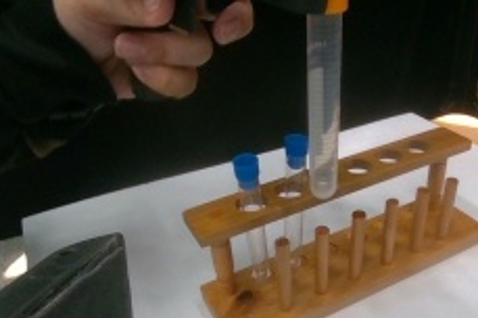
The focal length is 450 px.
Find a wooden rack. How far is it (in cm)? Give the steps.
Pixel: (362, 258)
Edge pixels: (202, 287), (454, 198)
Apparent span = sqrt((454 - 202)^2 + (287 - 198)^2) = 267 px
Real span: about 20.9 cm
Distance from the camera = focal length * real span / apparent span = 450 * 20.9 / 267 = 35.2 cm
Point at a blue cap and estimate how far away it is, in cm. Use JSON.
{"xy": [297, 139], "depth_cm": 30.0}
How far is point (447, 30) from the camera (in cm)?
148.3
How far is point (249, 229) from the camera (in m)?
0.30
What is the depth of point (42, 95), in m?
0.28
